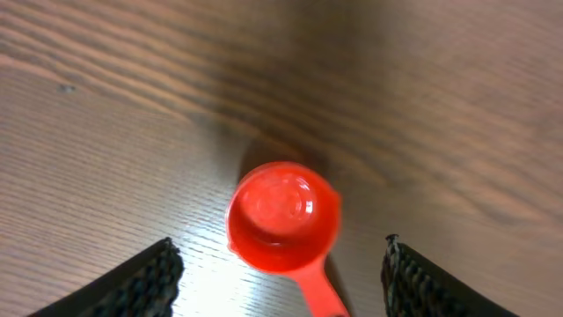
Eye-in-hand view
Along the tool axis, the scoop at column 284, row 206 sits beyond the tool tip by 0.078 metres.
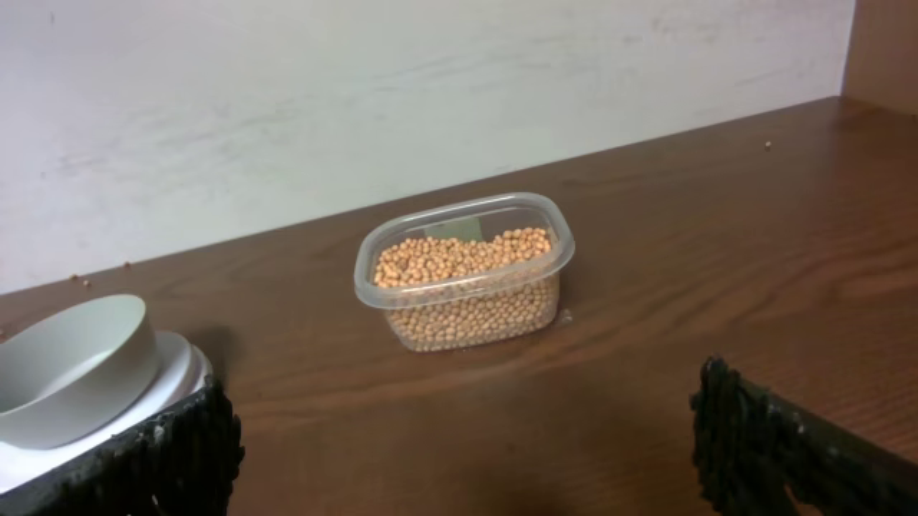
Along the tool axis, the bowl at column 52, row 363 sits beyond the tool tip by 0.211 metres.
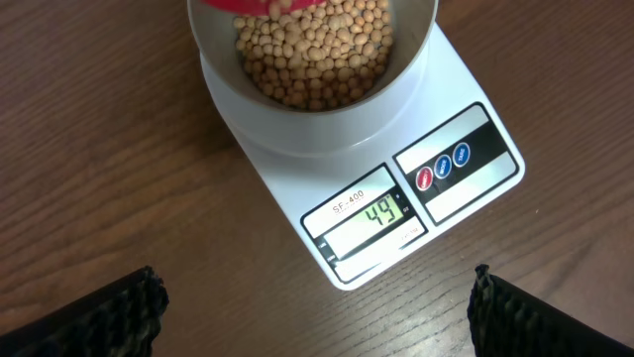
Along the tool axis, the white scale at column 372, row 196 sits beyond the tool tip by 0.113 metres.
